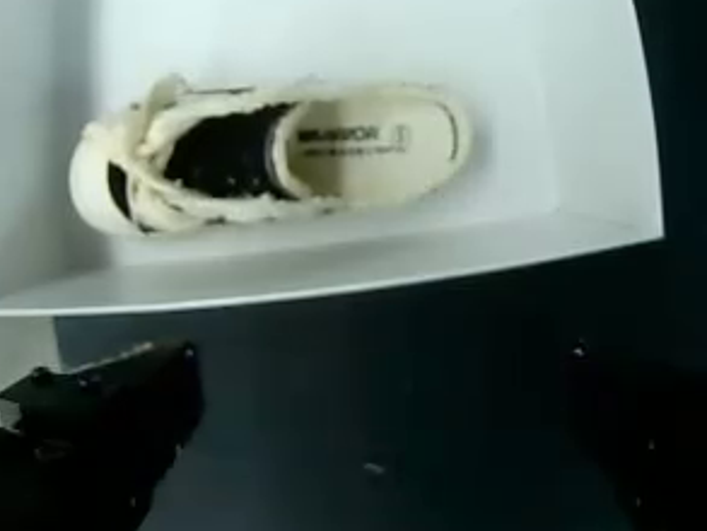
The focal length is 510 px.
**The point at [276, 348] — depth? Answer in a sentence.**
The distance from the camera to the point at [276, 348] is 36.5 cm.

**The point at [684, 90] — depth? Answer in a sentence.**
The distance from the camera to the point at [684, 90] is 31.6 cm.

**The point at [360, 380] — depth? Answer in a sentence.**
The distance from the camera to the point at [360, 380] is 36.6 cm.

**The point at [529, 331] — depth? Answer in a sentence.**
The distance from the camera to the point at [529, 331] is 35.5 cm.

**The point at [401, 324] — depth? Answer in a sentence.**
The distance from the camera to the point at [401, 324] is 35.7 cm.

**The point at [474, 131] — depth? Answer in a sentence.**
The distance from the camera to the point at [474, 131] is 32.7 cm.

